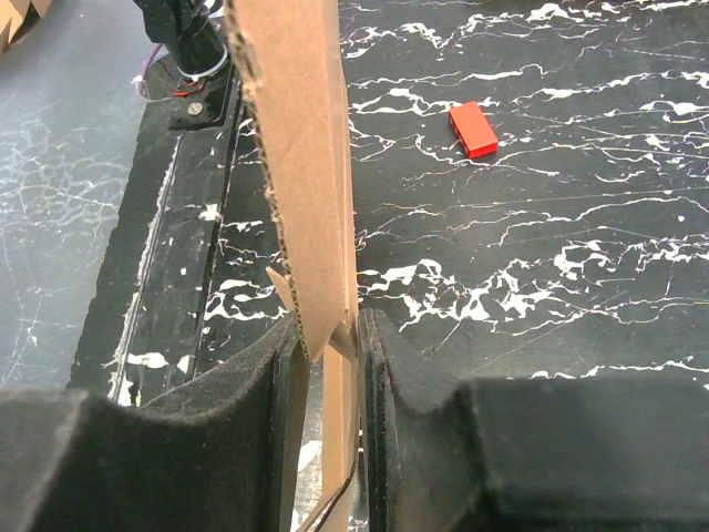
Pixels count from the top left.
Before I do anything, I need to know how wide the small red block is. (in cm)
About 3.1 cm
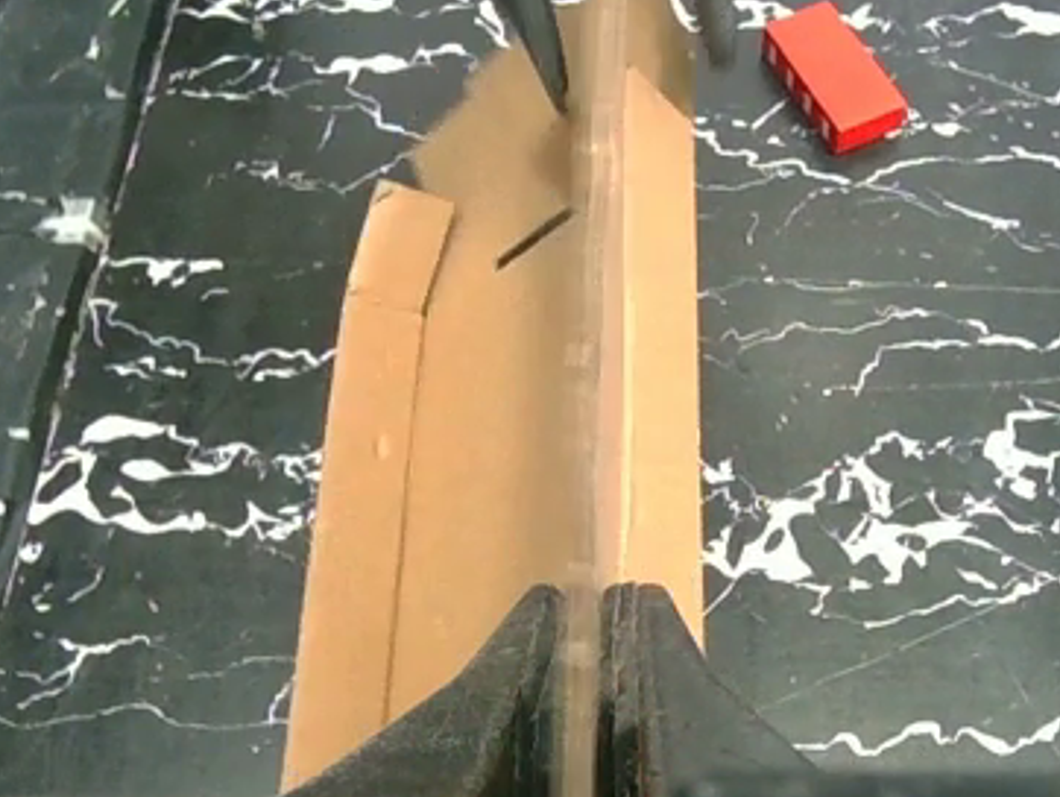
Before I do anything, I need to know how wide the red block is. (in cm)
About 3.4 cm
